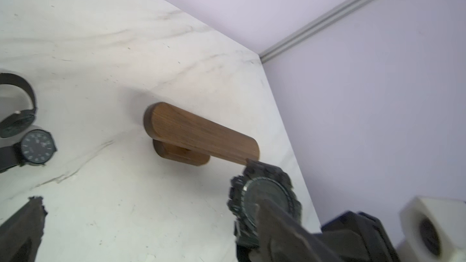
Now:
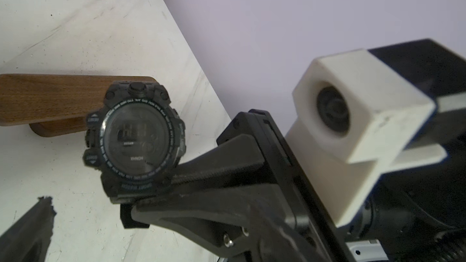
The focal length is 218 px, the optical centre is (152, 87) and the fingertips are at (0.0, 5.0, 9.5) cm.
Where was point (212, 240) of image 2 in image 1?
out of view
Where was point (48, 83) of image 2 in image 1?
[186, 118]
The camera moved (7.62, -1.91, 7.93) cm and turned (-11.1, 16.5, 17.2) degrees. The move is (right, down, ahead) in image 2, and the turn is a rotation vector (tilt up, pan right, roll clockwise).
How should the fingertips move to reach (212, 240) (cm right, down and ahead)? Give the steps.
Same point in image 1: out of view, so can't triangulate
Estimated depth ≈ 13.9 cm
Right of the camera ≈ 3.8 cm
Down from the camera ≈ 9.2 cm
From the fingertips = (right, down, depth) − fingertips = (3.8, 9.2, 13.9) − (0.0, 5.0, 9.5) = (3.8, 4.2, 4.4) cm
Would the fingertips close on that exact spot? no
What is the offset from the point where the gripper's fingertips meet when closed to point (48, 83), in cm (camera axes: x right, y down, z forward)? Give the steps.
Same point in image 1: (186, 118)
Lens distortion: small
Corrected for the turn = (186, 118) rotated by (11.1, -16.5, -17.2) degrees = (125, 74)
Shift in x = 125 − 48 = 77 px
Pixels from centre = 125 − 152 = -27 px
Depth = (focal length × move right − pixels from centre × move ahead) ÷ shift = (218 × 7.62 − (-27) × 7.93) ÷ 77 = (1661.16 − (-214.11)) ÷ 77 = 1875.27 ÷ 77 = 24.4 cm
Right of the camera = (x − centre x) × depth ÷ focal length = (48 − 152) × 24.4 ÷ 218 = -11.6 cm
Down from the camera = (y − centre y) × depth ÷ focal length = (83 − 87) × 24.4 ÷ 218 = -0.4 cm
From the fingertips = (right, down, depth) − fingertips = (-11.6, -0.4, 24.4) − (0.0, 5.0, 9.5) = (-11.6, -5.4, 14.9) cm
Would the fingertips close on that exact spot? no
